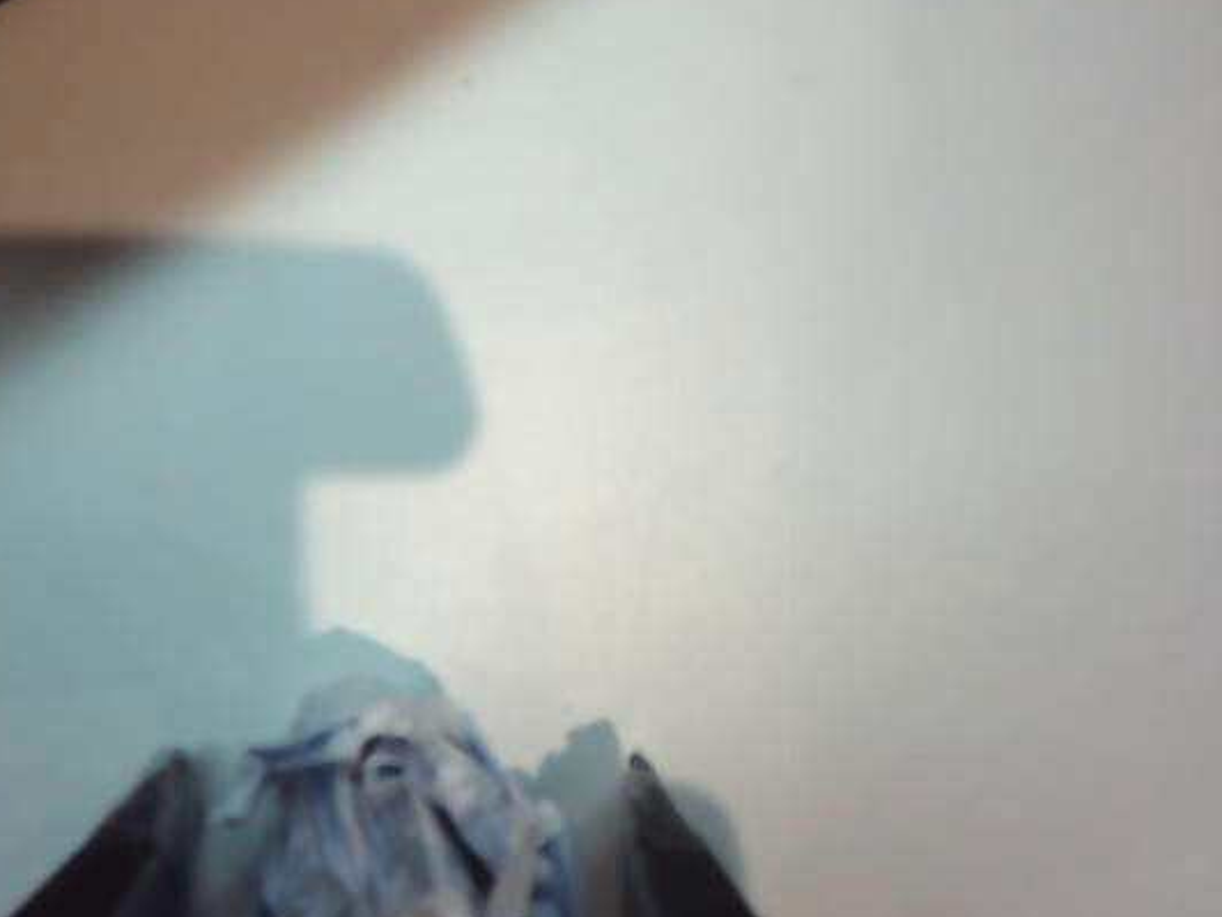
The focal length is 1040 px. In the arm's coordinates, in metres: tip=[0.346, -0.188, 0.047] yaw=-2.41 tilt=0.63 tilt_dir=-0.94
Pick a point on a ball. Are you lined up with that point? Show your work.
Ball: at (389, 814)
Spot straight below the gripper: (406, 770)
Error right in the picture ~ -0.001 m
Error up in the picture ~ -0.004 m
Picture right, in the arm's axes = (cos(yaw), sin(yaw)) = (cos(-2.41), sin(-2.41)) = (-0.744, -0.668)
Picture up, in the arm's axes = (-sin(yaw), cos(yaw)) = (0.668, -0.744)
Move = error right * picture right + error up * picture up = -0.001 * (-0.744, -0.668) + (-0.004) * (0.668, -0.744) = (-0.002, 0.004) m
Target = tip + move = (0.346, -0.188) + (-0.002, 0.004) = (0.344, -0.184) m
Distance to move = sqrt((-0.002)**2 + 0.004**2) = 0.004 m
Lined up (within 0.02 m)? 0.004 < 0.02, so yes
